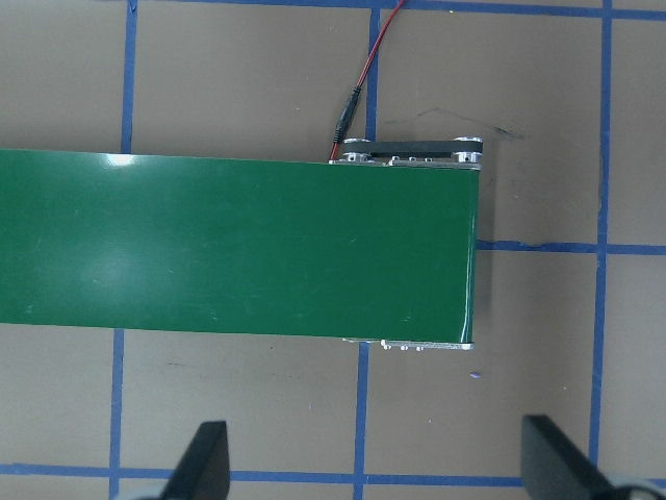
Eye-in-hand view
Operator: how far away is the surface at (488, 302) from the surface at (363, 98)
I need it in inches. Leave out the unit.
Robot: 9.4
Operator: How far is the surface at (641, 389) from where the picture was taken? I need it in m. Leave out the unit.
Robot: 0.487
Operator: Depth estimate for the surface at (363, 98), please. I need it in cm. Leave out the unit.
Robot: 47.9
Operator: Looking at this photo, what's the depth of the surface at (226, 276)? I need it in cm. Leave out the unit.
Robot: 41.0
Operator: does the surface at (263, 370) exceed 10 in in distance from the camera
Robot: Yes
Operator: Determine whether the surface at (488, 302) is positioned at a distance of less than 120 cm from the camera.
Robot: Yes
